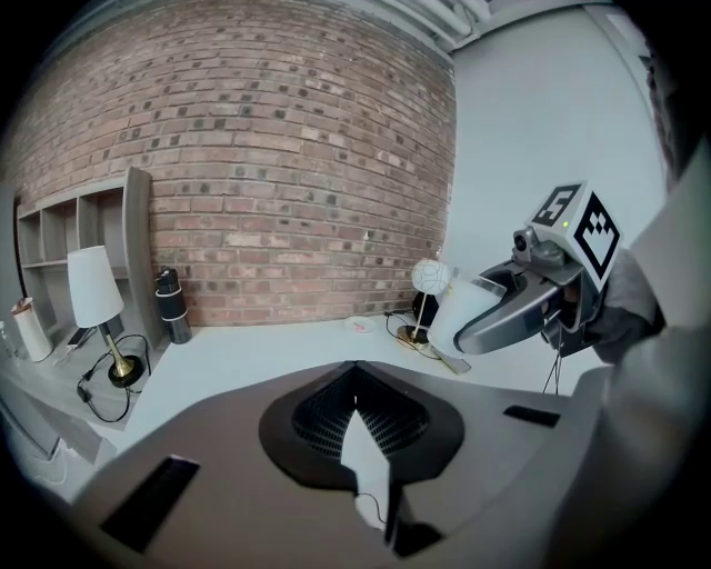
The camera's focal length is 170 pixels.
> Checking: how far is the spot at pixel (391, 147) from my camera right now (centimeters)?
The camera is 61.5cm from the spot at pixel (391, 147).
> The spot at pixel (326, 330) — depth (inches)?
Around 26.8in.
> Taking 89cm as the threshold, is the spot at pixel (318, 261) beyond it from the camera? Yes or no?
no
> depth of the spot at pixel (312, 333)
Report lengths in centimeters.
It's 64.1cm away.
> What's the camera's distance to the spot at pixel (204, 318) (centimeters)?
Maybe 51.7cm.
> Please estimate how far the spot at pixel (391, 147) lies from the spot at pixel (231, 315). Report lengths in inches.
38.3in or so.
